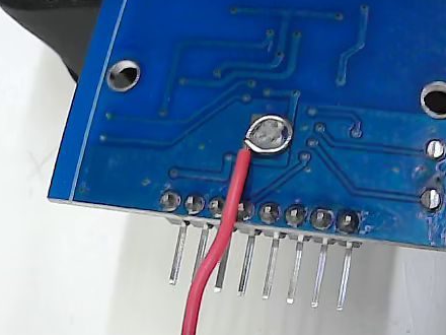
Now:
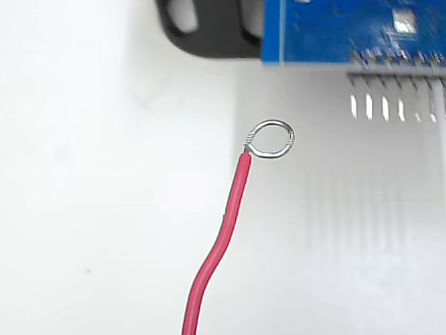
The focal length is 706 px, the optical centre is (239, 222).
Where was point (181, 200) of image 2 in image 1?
[56, 301]
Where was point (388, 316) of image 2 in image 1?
out of view
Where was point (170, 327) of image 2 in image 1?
out of view
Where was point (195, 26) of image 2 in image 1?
hidden
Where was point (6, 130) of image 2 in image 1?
out of view
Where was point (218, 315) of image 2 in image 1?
out of view
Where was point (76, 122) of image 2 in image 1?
out of view
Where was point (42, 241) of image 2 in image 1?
out of view
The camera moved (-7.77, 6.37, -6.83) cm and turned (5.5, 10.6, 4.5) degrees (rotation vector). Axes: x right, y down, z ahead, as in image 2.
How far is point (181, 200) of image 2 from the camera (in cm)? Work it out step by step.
Same point in image 1: (56, 301)
Lens distortion: too large to triangulate
Estimated depth: about 28.1 cm
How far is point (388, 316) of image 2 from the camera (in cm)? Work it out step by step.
Same point in image 1: out of view, so can't triangulate
Estimated depth: about 25.6 cm
